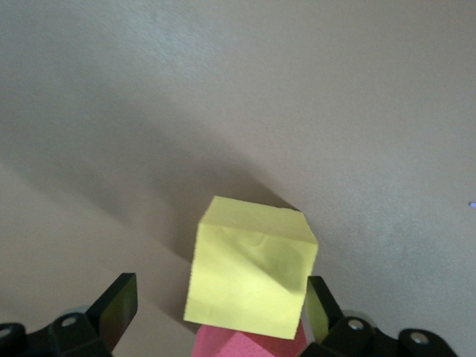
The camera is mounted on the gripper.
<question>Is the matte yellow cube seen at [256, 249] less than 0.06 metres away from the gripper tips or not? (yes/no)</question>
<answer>yes</answer>
